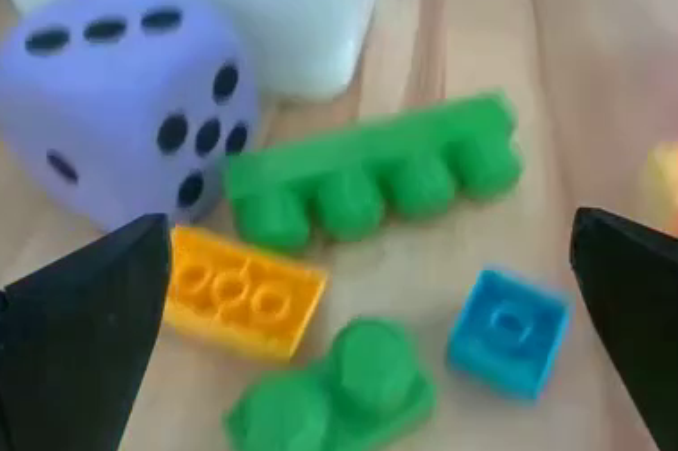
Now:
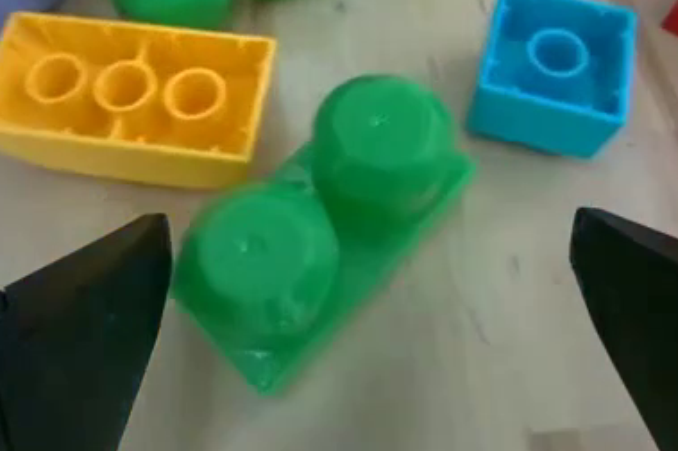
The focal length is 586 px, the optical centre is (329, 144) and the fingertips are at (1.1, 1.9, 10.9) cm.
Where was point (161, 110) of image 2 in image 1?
[248, 307]
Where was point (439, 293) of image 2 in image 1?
out of view
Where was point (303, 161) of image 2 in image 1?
[323, 365]
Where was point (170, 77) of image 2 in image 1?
[258, 288]
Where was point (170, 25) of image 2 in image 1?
[267, 251]
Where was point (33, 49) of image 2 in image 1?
[182, 251]
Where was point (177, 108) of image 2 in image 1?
[258, 308]
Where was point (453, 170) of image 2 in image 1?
[415, 394]
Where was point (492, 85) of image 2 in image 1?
[462, 336]
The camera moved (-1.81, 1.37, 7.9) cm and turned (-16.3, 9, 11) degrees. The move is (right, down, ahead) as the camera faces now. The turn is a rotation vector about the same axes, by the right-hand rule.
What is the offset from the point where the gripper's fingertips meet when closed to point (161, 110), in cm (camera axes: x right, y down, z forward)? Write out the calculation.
Match in image 1: (248, 307)
Lens distortion: small
Corrected for the turn = (248, 307) rotated by (16.3, -9, -11) degrees = (174, 160)
Parallax in y = 160 - 110 = 50 px
Pixels from centre = 160 - 144 = 16 px
Depth = (focal length * move down - pixels from centre * move ahead) / parallax = (586 * 1.37 - 16 * 7.9) / 50 = (802.82 - 126.4) / 50 = 676.42 / 50 = 13.5 cm
Right of the camera = (x - centre x) * depth / focal length = (161 - 329) * 13.5 / 586 = -3.9 cm
Down from the camera = (y - centre y) * depth / focal length = (110 - 144) * 13.5 / 586 = -0.8 cm
Offset = (right, down, depth) - fingertips = (-3.9, -0.8, 13.5) - (1.1, 1.9, 10.9) = (-5.0, -2.7, 2.6) cm
Would the fingertips close on that exact spot? no
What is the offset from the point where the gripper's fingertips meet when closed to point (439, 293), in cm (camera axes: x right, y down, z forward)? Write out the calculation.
Match in image 1: out of view, so can't triangulate
Depth ≈ 13.0 cm
Right of the camera = (x - centre x) * depth / focal length = (439 - 329) * 13.0 / 586 = 2.4 cm
Down from the camera = (y - centre y) * depth / focal length = (293 - 144) * 13.0 / 586 = 3.3 cm
Offset = (right, down, depth) - fingertips = (2.4, 3.3, 13.0) - (1.1, 1.9, 10.9) = (1.3, 1.4, 2.1) cm
Would the fingertips close on that exact spot? no
